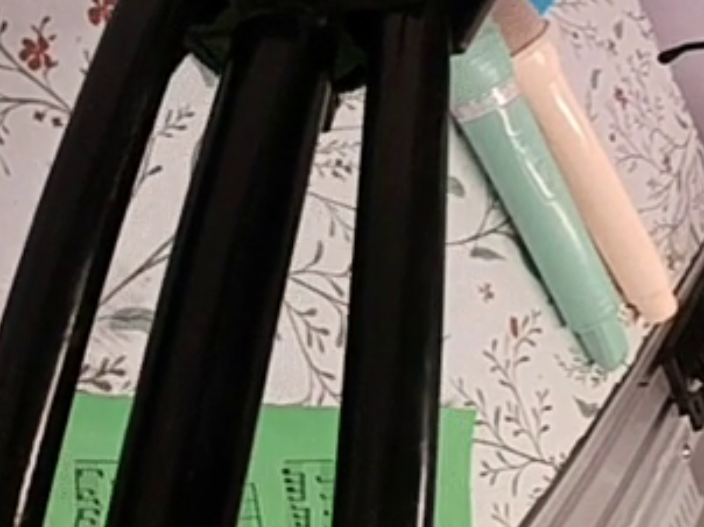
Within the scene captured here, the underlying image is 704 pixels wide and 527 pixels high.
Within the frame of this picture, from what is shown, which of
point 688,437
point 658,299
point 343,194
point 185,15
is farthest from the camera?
point 688,437

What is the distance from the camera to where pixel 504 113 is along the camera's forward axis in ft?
1.219

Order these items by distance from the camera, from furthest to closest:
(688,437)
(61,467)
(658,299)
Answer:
(688,437) → (658,299) → (61,467)

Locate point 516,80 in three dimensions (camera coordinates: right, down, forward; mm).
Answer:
(85, -94, 397)

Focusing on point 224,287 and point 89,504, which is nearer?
point 224,287

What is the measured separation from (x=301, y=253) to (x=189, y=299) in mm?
207

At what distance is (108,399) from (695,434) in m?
0.430

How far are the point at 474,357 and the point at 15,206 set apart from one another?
0.218m

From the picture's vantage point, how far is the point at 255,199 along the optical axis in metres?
0.105

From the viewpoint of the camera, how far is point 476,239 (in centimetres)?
38.6

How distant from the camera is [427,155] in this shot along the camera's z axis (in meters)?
0.100

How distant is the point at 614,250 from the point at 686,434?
15.4cm

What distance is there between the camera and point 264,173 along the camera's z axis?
0.351 ft

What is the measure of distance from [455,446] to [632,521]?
16.6 centimetres

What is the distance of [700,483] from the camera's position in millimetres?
508

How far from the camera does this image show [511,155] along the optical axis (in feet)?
1.245

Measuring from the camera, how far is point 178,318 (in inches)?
3.77

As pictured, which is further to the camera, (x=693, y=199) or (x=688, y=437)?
(x=693, y=199)

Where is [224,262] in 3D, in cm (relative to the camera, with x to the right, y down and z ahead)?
(-1.6, 0.0, 10.0)

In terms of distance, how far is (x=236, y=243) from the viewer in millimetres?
102

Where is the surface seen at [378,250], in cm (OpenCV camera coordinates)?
(0.3, -0.2, 9.3)

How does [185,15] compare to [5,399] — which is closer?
[5,399]

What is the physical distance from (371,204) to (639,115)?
54.1 centimetres
